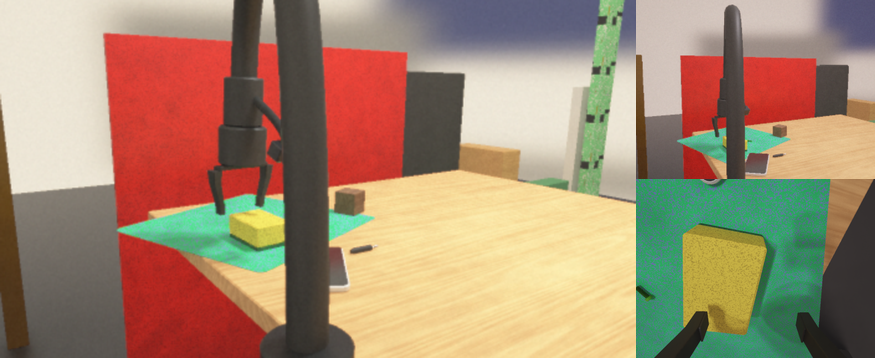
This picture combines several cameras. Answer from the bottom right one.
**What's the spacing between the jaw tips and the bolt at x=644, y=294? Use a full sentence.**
The bolt at x=644, y=294 sits 0.131m from the gripper's fingertips.

